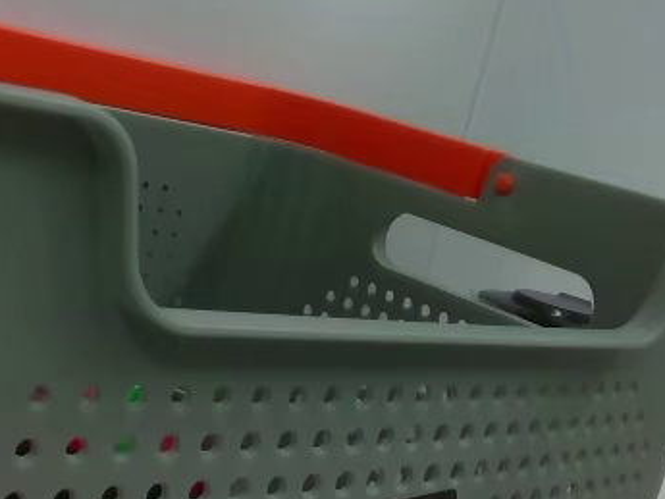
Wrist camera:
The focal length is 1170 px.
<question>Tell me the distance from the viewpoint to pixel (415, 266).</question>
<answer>69 centimeters</answer>
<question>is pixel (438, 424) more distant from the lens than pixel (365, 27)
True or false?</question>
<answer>false</answer>
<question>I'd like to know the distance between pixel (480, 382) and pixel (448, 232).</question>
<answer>40 centimeters</answer>
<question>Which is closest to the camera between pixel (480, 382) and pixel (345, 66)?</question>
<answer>pixel (480, 382)</answer>
